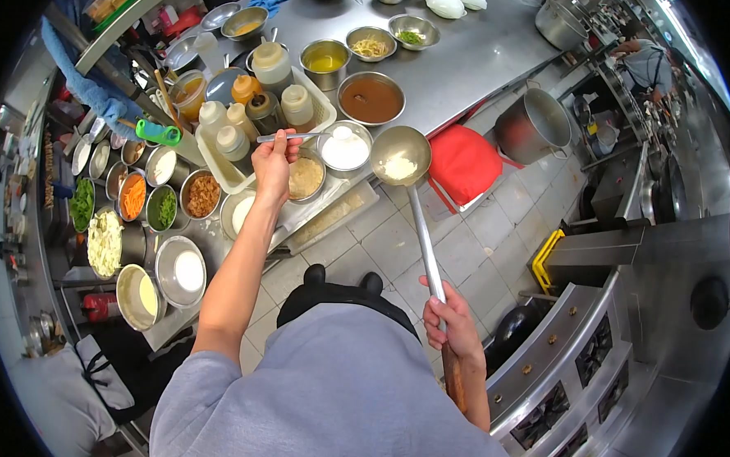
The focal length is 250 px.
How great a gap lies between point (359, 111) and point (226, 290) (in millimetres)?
489

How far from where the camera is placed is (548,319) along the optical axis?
92.3 cm

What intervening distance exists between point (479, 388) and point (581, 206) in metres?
2.103

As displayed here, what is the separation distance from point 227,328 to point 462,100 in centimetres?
82.1

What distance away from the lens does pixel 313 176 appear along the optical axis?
0.557 meters

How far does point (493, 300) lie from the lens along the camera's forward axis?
1475mm

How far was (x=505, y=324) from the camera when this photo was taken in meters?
1.292

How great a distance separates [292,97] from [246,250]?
12.34 inches

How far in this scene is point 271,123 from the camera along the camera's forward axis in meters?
0.456

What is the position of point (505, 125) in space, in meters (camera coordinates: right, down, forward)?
(0.715, -0.525, 1.064)

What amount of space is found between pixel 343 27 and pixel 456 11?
17.27 inches

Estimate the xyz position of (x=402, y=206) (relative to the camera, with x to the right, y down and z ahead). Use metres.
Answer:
(0.226, -0.134, 1.513)

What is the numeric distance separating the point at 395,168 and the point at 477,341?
0.363 m

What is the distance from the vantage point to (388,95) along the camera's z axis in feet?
1.915

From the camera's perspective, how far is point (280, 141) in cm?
39.3

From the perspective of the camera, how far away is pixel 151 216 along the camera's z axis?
519 millimetres

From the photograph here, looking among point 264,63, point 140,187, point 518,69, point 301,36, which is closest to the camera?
point 264,63

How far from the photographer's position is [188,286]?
52.4 centimetres

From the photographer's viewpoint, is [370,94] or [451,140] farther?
[451,140]

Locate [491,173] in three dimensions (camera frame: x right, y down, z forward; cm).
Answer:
(59.8, -26.0, 106.3)

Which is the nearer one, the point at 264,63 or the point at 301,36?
the point at 264,63

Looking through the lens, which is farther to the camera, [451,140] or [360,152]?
[451,140]

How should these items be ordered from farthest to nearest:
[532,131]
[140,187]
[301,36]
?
[532,131], [301,36], [140,187]
